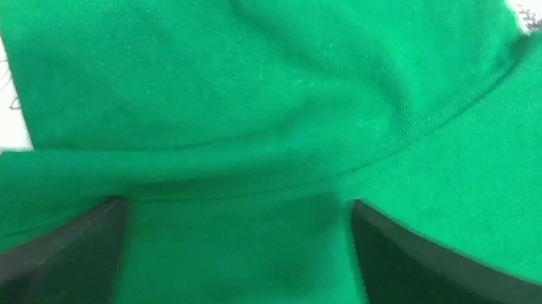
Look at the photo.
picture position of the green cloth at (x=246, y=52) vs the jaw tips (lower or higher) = higher
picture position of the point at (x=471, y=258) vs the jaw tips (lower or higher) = lower
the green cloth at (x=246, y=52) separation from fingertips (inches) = 2.0
